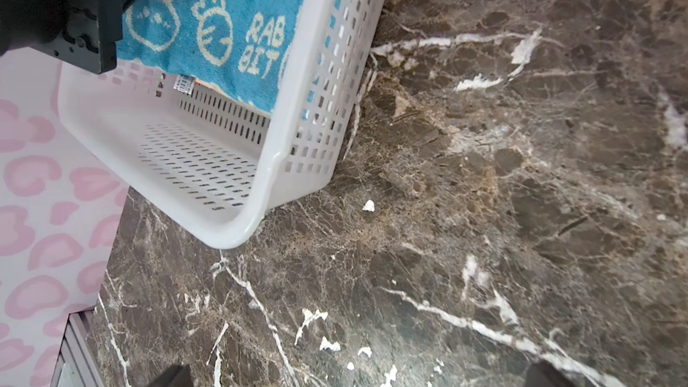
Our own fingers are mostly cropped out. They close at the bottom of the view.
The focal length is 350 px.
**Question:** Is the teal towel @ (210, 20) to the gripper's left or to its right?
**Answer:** Left.

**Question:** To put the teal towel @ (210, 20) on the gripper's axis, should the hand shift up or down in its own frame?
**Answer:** Up.

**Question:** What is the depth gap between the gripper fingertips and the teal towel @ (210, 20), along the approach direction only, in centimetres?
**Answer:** 26.8 centimetres.

